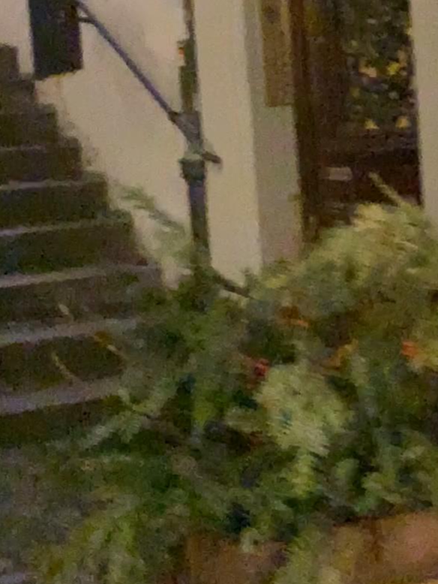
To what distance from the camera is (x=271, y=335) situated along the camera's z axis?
1.66 metres

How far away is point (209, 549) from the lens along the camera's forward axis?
1765mm

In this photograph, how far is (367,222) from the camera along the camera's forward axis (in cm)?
165

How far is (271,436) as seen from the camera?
1595mm

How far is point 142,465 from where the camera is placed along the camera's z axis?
1.73m

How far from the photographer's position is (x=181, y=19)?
395 centimetres

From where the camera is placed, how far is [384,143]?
3232 mm

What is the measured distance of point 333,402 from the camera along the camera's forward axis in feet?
5.21

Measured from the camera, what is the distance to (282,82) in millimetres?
3528
